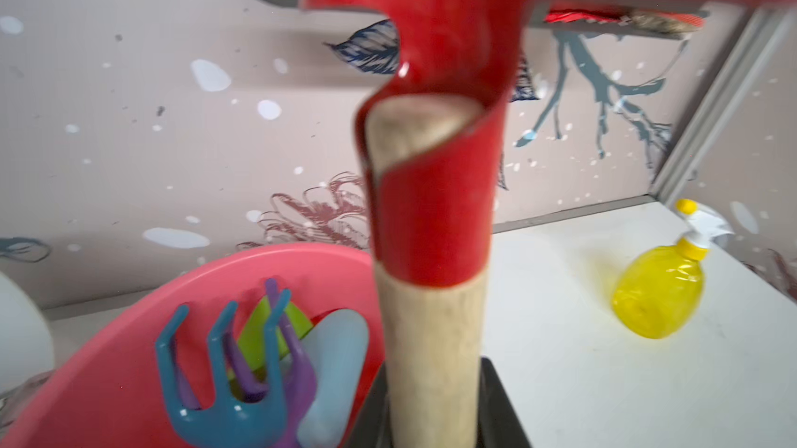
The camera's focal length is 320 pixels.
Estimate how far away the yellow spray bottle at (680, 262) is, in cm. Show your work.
True size ≈ 17.9 cm
Edges: (630, 329), (718, 214)
Size in the image = sqrt((718 - 630)^2 + (329 - 214)^2) = 145 px
Distance = focal length * true size / size in the image = 320 * 17.9 / 145 = 39.5 cm
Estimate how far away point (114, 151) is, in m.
0.334
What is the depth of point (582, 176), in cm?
66.9
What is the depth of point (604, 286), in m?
0.498
